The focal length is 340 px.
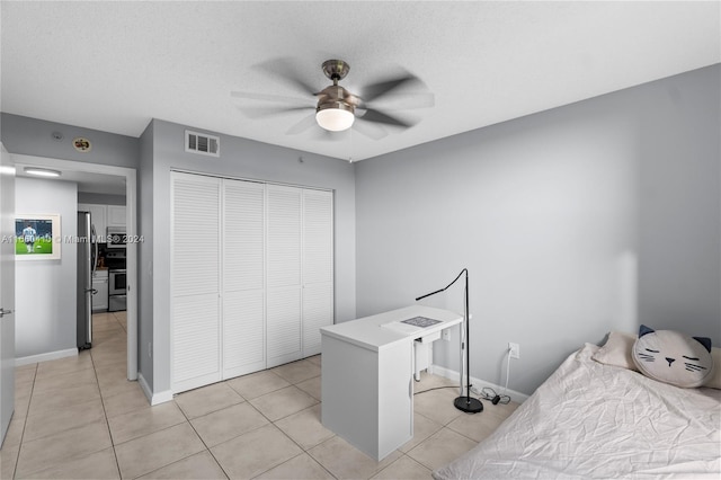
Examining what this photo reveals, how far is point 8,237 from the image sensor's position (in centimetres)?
253

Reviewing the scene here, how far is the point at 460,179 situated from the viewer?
3.46 m

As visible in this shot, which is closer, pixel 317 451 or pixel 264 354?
pixel 317 451

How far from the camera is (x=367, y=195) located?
4531 mm

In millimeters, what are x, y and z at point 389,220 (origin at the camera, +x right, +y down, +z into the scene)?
(358, -245, 4223)

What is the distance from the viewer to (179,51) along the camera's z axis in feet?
6.40

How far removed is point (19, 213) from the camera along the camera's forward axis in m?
4.11

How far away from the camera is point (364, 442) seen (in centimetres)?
236

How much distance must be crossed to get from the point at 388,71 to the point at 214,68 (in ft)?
3.60

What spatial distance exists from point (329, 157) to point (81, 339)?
4.17 metres

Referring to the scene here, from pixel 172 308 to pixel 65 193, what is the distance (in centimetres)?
269

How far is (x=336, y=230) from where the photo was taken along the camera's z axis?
452cm

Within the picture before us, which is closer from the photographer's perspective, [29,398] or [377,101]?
[377,101]

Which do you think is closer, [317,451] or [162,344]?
[317,451]

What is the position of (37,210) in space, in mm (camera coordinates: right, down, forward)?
(-4027, -372, 4230)

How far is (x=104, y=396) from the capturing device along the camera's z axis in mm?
3205

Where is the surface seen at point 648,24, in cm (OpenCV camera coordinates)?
(147, -110, 173)

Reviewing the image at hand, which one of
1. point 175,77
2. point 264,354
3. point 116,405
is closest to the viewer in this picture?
point 175,77

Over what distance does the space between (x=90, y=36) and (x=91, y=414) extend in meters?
2.88

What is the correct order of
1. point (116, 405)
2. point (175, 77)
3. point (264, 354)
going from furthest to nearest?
point (264, 354) → point (116, 405) → point (175, 77)

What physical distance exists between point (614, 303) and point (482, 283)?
1041mm

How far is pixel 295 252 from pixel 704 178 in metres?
3.62

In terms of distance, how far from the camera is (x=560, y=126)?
9.08 feet
